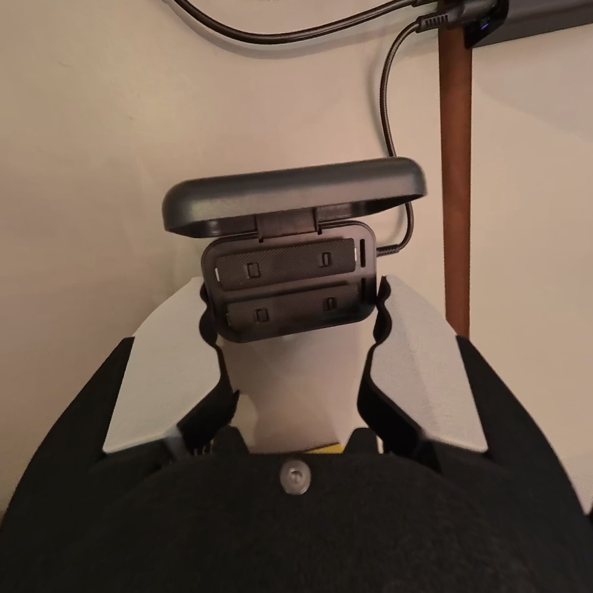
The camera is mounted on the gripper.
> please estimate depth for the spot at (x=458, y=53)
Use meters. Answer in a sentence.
The depth is 0.142 m.
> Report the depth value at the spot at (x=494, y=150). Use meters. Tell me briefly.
About 0.162 m.
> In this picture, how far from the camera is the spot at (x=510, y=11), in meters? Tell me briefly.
0.116 m.
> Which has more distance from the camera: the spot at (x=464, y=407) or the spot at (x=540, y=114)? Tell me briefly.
Looks like the spot at (x=540, y=114).
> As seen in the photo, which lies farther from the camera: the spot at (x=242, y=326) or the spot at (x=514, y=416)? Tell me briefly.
The spot at (x=242, y=326).
